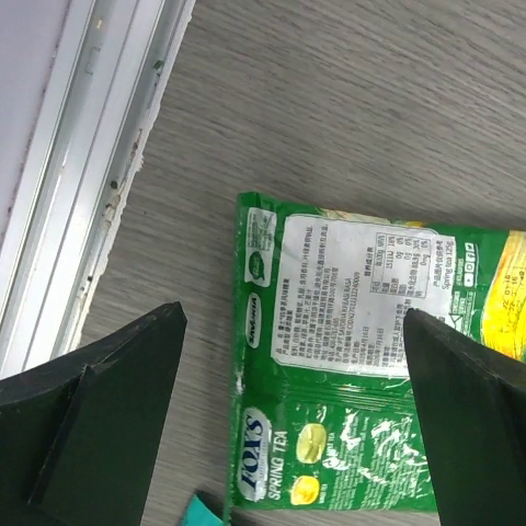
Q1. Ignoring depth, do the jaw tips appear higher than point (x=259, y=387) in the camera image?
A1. Yes.

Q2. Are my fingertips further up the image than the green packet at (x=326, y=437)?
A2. Yes.

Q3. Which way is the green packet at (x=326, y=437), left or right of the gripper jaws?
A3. Right, I think.

